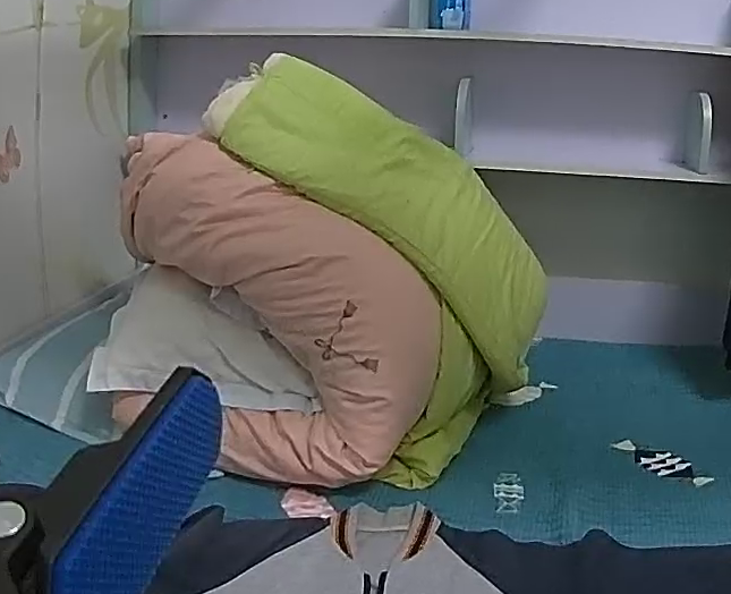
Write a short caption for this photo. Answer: Folded quilts and a jacket lie on a bed in front of pale shelves.
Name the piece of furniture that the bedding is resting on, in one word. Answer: Bed
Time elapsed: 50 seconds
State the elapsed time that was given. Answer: 50 seconds
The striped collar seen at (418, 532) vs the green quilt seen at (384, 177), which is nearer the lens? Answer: The striped collar
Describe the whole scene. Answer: A folded pink quilt and a green one are piled on a teal bedspread, with something white tucked into the fold. A grey and dark jacket with a striped collar lies in front, and a blue and black gripper part reaches in from the lower left. Pale shelves stand behind the bed.
